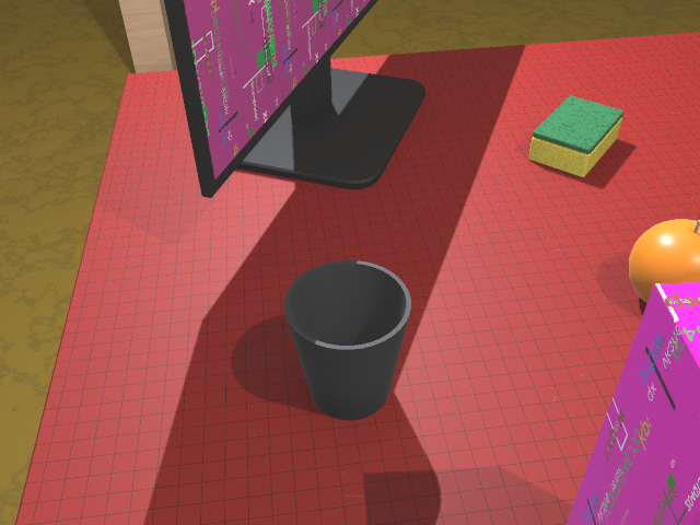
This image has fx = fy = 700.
- Is the sponge at pixel (575, 136) more in the foreground than the monitor at pixel (265, 73)?
(a) No (b) Yes
- a
- How far does the camera sit from the cup at pixel (348, 319)?
(a) 22.7 centimetres (b) 5.0 centimetres (c) 10.7 centimetres (d) 48.1 centimetres
- d
- Which is farther from the spot the photo was taken from, the point at (511, 442) or the point at (350, 45)?
(a) the point at (511, 442) (b) the point at (350, 45)
- b
- the point at (409, 106) vs the point at (321, 401), which is further away
(a) the point at (321, 401) (b) the point at (409, 106)
- b
- Looking at this photo, is the point at (618, 71) farther from the camera than the point at (570, 467)?
(a) Yes (b) No
- a
- How much distance separates the camera from the point at (310, 482)?
(a) 42.8 centimetres (b) 22.0 centimetres
- a
